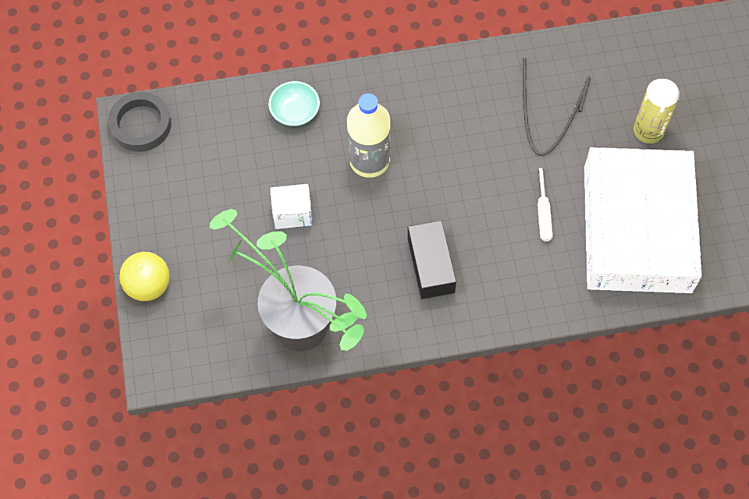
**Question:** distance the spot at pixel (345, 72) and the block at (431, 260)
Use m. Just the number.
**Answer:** 0.41

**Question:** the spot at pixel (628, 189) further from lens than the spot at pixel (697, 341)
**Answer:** No.

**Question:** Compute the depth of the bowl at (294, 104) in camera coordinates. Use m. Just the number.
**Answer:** 2.25

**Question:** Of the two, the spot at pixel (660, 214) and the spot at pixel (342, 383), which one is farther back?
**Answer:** spot at pixel (342, 383)

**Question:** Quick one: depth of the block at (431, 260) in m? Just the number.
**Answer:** 2.08

